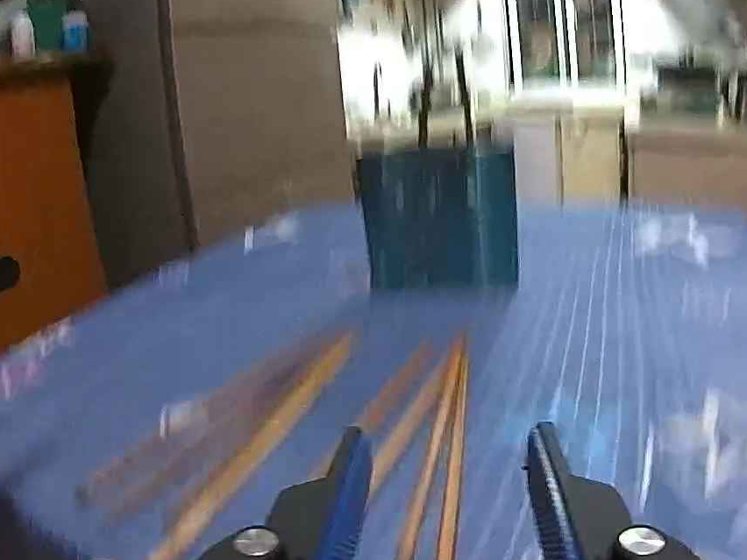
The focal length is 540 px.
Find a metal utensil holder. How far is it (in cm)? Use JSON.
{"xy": [439, 217], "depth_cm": 47.3}
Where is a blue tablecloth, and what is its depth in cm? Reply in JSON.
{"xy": [667, 331], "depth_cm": 38.0}
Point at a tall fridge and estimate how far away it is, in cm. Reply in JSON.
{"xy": [220, 33], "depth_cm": 93.5}
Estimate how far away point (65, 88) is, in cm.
84.9
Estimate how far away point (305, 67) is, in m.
1.198
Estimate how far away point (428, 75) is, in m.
3.145
